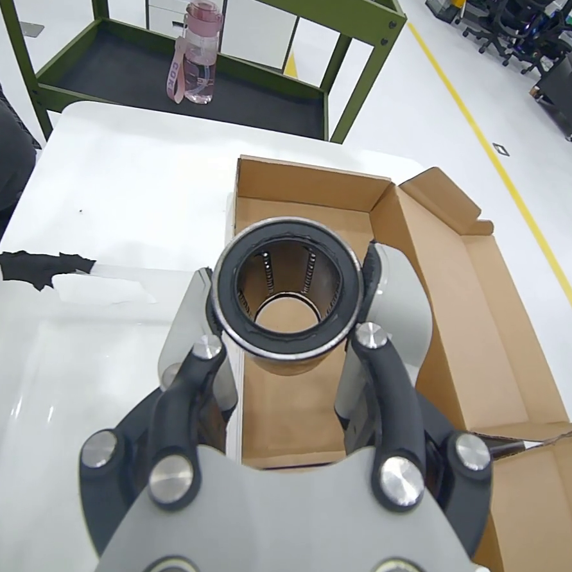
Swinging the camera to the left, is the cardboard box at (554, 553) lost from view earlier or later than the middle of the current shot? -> earlier
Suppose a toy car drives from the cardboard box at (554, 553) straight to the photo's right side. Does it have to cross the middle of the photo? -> no
